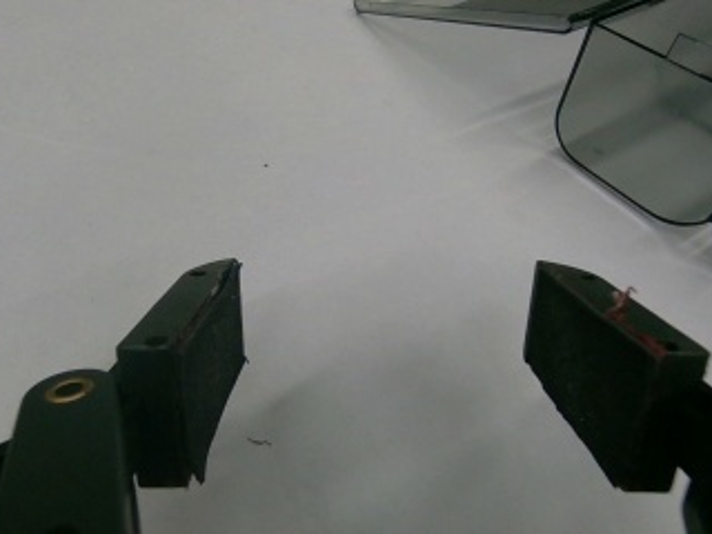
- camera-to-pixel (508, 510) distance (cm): 10.4
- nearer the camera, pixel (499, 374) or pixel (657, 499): pixel (657, 499)
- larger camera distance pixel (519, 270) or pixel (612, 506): pixel (519, 270)
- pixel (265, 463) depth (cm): 10.7
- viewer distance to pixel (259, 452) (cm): 10.9
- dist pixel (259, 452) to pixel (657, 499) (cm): 8.6
